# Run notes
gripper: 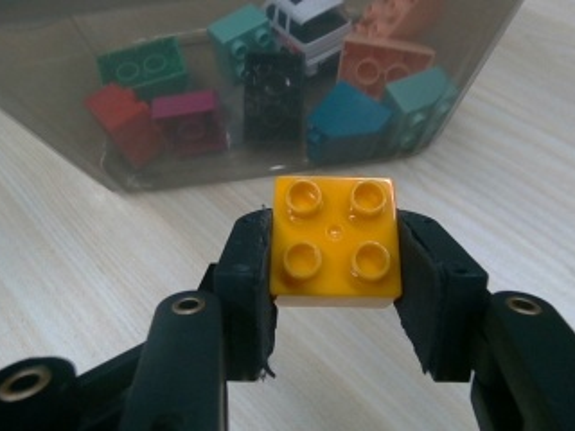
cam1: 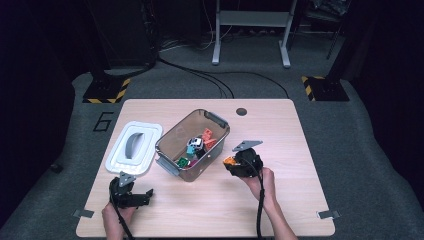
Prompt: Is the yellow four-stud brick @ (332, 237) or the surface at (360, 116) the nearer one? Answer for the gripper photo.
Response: yellow four-stud brick @ (332, 237)

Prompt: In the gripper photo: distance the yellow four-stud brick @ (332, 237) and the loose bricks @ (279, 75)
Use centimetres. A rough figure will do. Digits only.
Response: 7

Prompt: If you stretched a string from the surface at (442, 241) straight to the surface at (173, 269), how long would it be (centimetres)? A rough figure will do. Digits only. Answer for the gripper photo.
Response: 15

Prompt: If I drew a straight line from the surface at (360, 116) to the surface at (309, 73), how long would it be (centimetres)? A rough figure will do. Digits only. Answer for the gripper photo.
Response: 4

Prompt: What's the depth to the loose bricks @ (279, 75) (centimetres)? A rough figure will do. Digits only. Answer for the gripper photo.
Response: 14

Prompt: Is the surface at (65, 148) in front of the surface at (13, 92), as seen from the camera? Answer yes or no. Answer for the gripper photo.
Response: no

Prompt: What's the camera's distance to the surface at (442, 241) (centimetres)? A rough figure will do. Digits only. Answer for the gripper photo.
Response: 8

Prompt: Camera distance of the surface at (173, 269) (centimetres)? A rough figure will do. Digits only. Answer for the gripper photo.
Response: 20

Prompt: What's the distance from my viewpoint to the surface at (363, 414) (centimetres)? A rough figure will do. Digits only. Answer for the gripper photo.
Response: 16

